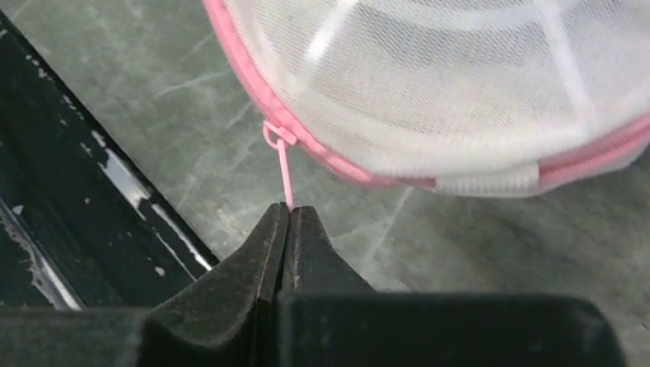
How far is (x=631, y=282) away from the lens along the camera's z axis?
20.1 centimetres

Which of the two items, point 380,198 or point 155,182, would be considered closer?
point 380,198

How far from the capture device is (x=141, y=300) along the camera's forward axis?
255mm

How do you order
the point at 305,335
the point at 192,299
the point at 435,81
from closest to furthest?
the point at 305,335
the point at 192,299
the point at 435,81

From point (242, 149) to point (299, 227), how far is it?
0.436 ft

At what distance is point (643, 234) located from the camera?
0.660 feet

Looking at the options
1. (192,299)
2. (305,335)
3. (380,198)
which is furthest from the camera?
(380,198)

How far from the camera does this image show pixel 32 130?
28.3 centimetres

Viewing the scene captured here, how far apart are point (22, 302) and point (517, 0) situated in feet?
0.856

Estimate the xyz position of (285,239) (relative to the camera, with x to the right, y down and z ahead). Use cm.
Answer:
(-0.8, 1.1, 11.6)

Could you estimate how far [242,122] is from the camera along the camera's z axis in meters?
0.251

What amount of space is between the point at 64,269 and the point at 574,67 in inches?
9.49

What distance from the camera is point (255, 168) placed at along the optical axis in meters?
0.247

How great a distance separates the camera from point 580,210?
0.208 m

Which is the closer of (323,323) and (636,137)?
(323,323)

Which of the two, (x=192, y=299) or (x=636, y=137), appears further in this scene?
(x=636, y=137)

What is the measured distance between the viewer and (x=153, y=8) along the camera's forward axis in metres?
0.271

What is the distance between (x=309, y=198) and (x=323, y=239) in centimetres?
12.2

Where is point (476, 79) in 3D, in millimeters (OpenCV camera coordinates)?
(37, -25, 133)

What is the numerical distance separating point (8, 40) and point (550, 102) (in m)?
0.288

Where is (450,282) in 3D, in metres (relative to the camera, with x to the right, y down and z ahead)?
(0.049, 0.038, 0.219)

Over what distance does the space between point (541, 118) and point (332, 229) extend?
0.387 feet

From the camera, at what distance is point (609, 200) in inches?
8.07
